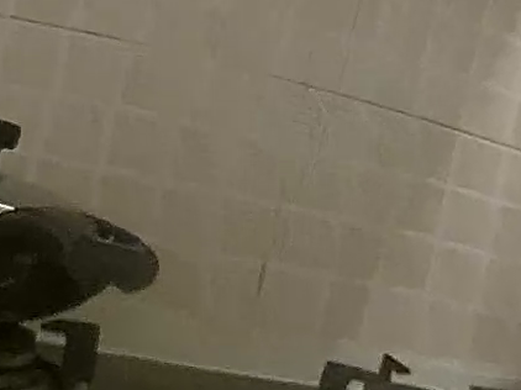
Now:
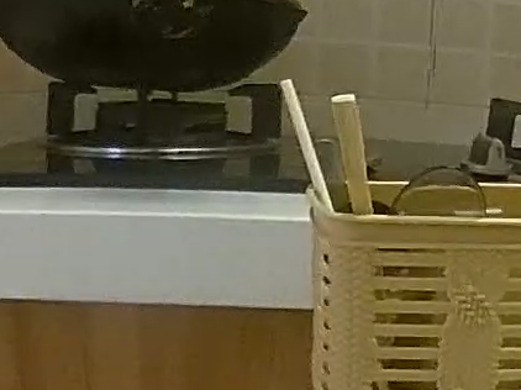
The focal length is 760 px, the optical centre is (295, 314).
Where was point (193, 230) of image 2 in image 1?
out of view
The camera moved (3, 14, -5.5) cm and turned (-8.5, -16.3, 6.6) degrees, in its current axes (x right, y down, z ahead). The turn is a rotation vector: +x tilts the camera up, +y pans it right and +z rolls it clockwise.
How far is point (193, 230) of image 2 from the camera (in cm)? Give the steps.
In image 1: out of view, so can't triangulate
Depth by eye: about 40.1 cm
